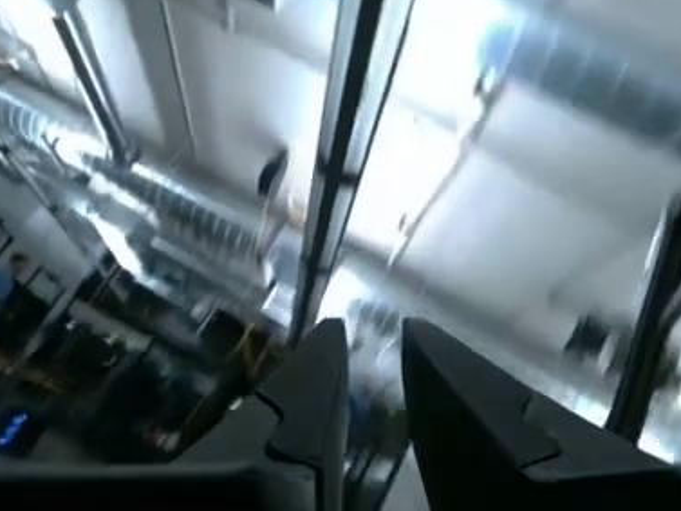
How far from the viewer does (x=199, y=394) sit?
13.330 feet

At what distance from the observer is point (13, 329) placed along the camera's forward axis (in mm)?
3833

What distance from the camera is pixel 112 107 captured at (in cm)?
213.8

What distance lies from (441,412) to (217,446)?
0.03 m

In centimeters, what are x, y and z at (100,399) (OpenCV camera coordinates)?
(-164.7, 98.8, 395.5)

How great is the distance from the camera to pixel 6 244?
386.7 centimetres

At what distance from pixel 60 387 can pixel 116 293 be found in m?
0.73

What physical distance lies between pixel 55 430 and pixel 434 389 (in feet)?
14.37

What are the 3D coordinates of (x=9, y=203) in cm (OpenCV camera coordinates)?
(-219.6, -34.7, 376.3)

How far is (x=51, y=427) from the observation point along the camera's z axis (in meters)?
3.84

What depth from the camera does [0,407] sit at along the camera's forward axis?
3.74 m

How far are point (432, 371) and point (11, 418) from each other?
4405mm

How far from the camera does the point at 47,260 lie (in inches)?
155.70

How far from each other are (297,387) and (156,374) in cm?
426.0

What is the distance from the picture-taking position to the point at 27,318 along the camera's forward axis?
152.89 inches

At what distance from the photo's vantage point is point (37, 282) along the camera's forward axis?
12.896 ft

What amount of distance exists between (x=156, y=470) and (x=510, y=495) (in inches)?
1.59

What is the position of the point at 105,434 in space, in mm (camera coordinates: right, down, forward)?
(-1588, 1206, 3907)
